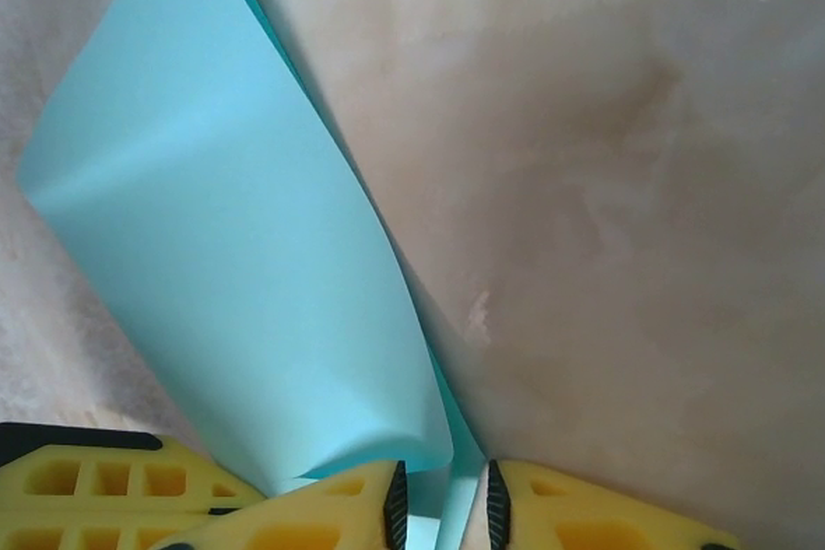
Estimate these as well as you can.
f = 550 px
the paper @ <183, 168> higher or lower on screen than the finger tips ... higher
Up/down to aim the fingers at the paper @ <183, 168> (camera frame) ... up
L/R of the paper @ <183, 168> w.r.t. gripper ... left
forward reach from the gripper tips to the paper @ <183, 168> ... 4.7 centimetres
